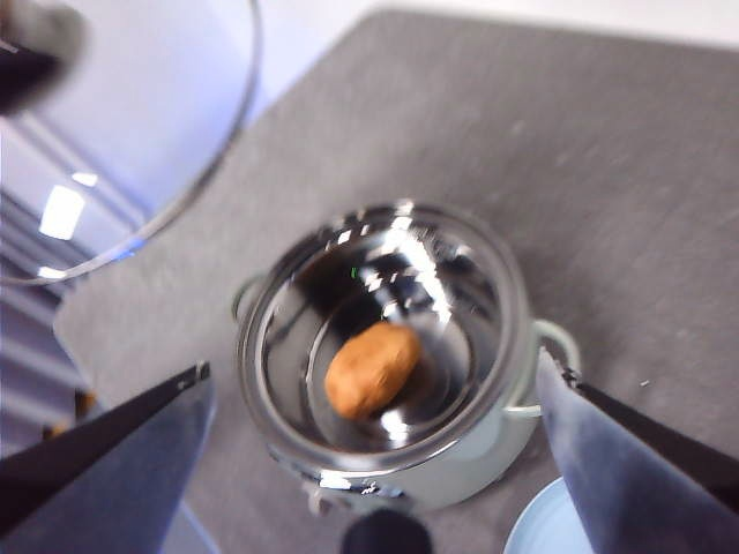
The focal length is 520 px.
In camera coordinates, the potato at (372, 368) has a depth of 418 mm.
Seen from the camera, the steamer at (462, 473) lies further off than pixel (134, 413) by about 276 mm.
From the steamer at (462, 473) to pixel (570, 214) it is 311 mm.
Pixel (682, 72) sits 603 mm from the camera.
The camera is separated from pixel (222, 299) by 666 mm.
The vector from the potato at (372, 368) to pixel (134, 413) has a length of 326 mm.
